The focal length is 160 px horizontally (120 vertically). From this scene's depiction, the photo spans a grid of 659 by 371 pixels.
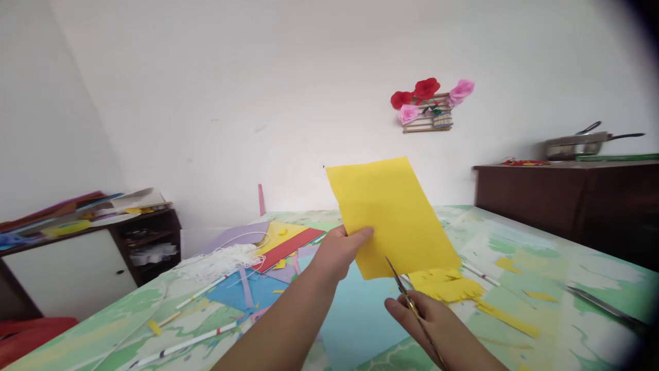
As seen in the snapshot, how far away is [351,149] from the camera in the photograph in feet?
3.378

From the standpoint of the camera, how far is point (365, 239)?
23.0 cm

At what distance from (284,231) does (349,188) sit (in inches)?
22.67

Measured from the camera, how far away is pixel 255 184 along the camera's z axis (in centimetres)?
106.7

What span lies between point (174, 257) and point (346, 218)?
187.4 centimetres

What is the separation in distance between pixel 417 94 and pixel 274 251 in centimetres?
106.9

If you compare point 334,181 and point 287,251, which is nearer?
point 334,181

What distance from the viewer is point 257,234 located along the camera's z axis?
699mm

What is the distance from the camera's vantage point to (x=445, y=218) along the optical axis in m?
0.732

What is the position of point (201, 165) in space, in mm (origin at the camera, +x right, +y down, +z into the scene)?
(-909, -192, 1125)

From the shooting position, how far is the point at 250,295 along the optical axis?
14.91 inches

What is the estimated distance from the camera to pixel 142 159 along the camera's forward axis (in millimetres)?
1259

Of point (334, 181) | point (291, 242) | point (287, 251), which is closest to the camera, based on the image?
point (334, 181)

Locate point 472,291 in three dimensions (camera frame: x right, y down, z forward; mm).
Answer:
(297, 292, 339)

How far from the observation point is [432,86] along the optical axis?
2.317ft

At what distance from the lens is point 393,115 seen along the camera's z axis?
3.100 ft

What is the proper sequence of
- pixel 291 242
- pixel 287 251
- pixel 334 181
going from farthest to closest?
pixel 291 242, pixel 287 251, pixel 334 181

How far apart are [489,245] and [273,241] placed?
2.372ft

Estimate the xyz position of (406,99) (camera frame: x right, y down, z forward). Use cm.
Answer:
(35.9, -55.2, 76.8)

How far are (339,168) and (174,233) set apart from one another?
1837 mm

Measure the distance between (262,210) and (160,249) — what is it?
1.130 metres
